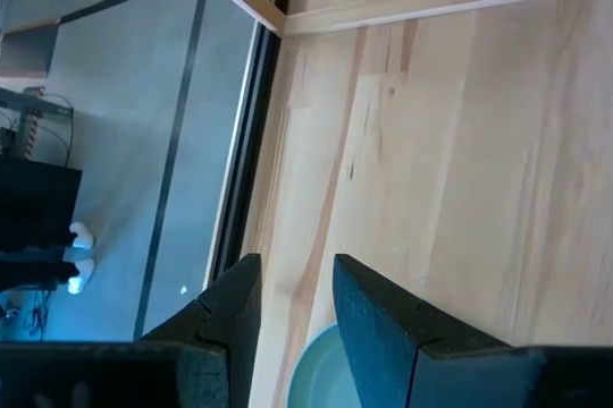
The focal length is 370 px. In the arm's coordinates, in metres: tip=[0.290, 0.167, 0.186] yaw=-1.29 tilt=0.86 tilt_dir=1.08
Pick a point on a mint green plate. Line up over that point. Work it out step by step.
Mint green plate: pixel (322, 389)
Spot straight below the gripper: (462, 277)
Offset right in the image ≈ -0.114 m
Offset up in the image ≈ -0.090 m
Image right, in the arm's axes = (cos(yaw), sin(yaw)) = (cos(-1.29), sin(-1.29)) = (0.277, -0.961)
Image up, in the arm's axes = (-sin(yaw), cos(yaw)) = (0.961, 0.277)
Move = offset right × image right + offset up × image up = -0.114 × (0.277, -0.961) + (-0.090) × (0.961, 0.277) = (-0.118, 0.085) m
Target = tip + move = (0.290, 0.167) + (-0.118, 0.085) = (0.172, 0.252) m
Distance to move = √((-0.118)² + 0.085²) = 0.145 m
Lined up before moving (within 0.02 m)? 0.145 ≥ 0.02, so no
